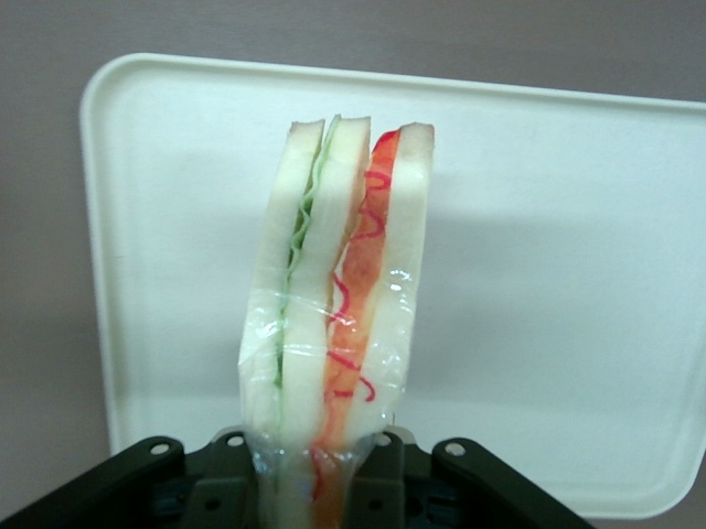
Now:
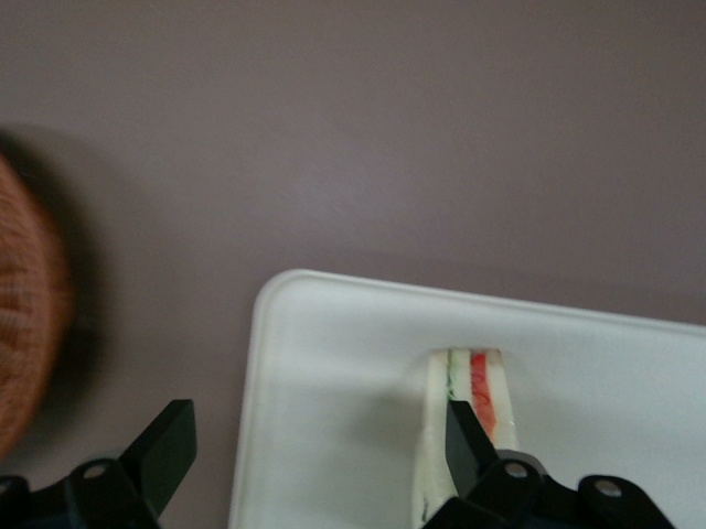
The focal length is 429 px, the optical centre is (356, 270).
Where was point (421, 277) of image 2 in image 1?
[309, 61]
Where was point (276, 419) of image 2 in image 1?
[141, 277]
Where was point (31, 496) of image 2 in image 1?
on the gripper
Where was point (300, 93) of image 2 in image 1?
out of view
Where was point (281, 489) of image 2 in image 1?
[165, 362]
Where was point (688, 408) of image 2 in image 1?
[636, 207]
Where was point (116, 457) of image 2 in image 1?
on the gripper
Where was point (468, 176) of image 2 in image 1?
out of view
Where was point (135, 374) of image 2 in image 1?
out of view
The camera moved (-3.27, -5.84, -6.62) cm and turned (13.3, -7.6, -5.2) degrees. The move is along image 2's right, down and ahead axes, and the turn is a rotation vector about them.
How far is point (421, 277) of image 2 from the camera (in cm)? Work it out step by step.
Match in image 1: (309, 61)
Lens distortion: small
With the camera's turn undone = (309, 61) rotated by (-13.3, 7.6, 5.2) degrees = (381, 173)
Disparity in y = 173 - 277 = -104 px
Pixels from centre = 173 - 270 = -97 px
Depth = (focal length * move down - pixels from centre * move ahead) / disparity = (429 * (-5.84) - (-97) * (-6.62)) / (-104) = (-2505.36 - 642.14) / (-104) = -3147.5 / (-104) = 30.3 cm
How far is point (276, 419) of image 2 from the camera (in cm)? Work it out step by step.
Match in image 1: (141, 277)
Lens distortion: small
With the camera's turn undone = (141, 277) rotated by (-13.3, 7.6, 5.2) degrees = (200, 359)
Disparity in x = 200 - 276 = -76 px
Pixels from centre = 200 - 356 = -156 px
Depth = (focal length * move right - pixels from centre * move ahead) / disparity = (429 * (-3.27) - (-156) * (-6.62)) / (-76) = (-1402.83 - 1032.72) / (-76) = -2435.55 / (-76) = 32.0 cm
